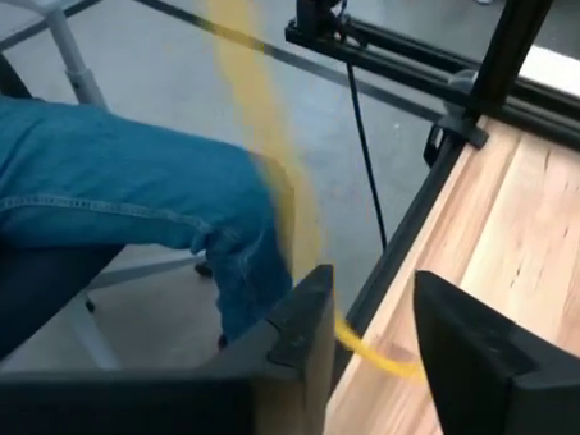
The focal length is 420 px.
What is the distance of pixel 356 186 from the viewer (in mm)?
1398

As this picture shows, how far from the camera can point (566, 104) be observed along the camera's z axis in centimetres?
45.9

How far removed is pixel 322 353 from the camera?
78 millimetres

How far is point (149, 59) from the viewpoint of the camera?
184.5 cm

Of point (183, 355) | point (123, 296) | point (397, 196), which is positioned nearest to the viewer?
point (183, 355)

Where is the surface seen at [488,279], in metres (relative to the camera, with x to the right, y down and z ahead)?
(0.179, 0.056, 0.356)

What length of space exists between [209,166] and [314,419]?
51.3 centimetres

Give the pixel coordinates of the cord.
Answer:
(261, 134)

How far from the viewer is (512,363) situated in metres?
0.058

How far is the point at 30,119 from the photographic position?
637 mm

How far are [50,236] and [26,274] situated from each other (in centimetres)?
7.8

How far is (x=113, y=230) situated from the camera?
61.8 centimetres

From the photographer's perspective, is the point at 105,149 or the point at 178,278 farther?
the point at 178,278

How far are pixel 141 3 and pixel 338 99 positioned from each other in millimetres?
1181

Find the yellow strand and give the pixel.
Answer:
(366, 351)

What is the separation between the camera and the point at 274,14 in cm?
203.3

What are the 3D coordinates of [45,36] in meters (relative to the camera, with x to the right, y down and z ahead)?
(-1.081, -0.810, 1.969)

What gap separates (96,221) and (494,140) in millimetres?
537
